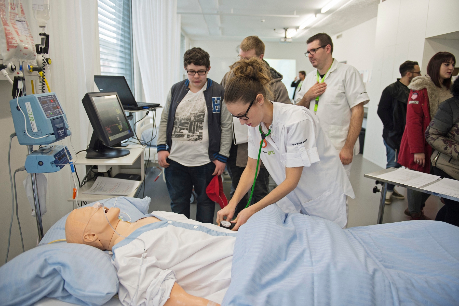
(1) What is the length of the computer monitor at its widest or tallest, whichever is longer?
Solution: approx. 0.37m
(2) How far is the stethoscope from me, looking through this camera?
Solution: approx. 1.46m
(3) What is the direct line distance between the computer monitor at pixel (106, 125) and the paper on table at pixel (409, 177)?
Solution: approx. 1.74m
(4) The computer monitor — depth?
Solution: approx. 1.80m
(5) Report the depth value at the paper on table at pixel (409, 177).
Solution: approx. 1.86m
